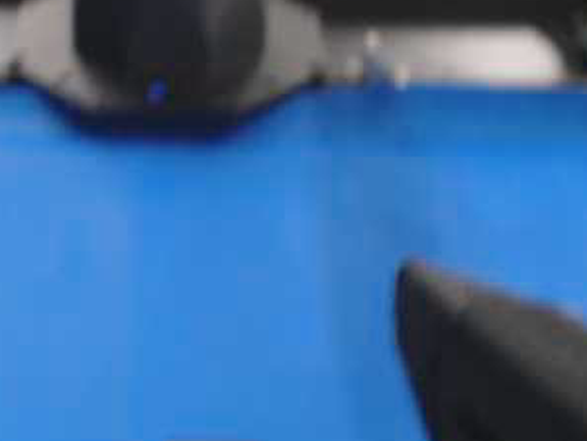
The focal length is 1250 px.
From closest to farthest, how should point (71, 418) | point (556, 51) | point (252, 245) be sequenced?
point (71, 418) → point (252, 245) → point (556, 51)

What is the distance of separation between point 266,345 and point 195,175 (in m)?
0.153

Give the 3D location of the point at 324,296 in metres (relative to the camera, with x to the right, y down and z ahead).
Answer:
(0.016, 0.039, 0.635)

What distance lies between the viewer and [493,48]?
89.1 cm

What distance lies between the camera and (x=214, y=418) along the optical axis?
55.2 centimetres

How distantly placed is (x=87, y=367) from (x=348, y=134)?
0.871 feet

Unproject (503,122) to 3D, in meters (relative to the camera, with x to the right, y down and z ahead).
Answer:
(0.128, -0.060, 0.785)

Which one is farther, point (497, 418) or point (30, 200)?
point (30, 200)

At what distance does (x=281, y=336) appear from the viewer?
60.5 cm

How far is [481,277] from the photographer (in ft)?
2.174

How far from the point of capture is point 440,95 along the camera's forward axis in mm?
783

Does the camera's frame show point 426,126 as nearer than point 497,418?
No

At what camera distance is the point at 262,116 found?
770 millimetres

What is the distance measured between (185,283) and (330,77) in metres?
0.218

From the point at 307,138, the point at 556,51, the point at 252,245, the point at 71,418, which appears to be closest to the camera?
the point at 71,418

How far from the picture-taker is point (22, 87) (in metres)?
0.775

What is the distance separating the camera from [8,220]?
2.181ft

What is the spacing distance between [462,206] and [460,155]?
56mm

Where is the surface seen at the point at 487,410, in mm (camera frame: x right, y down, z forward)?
(20, 20, 132)

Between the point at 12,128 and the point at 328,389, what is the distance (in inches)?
11.05

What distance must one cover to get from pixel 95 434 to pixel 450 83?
356mm

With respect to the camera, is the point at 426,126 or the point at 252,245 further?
the point at 426,126

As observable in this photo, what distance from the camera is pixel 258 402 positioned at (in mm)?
564
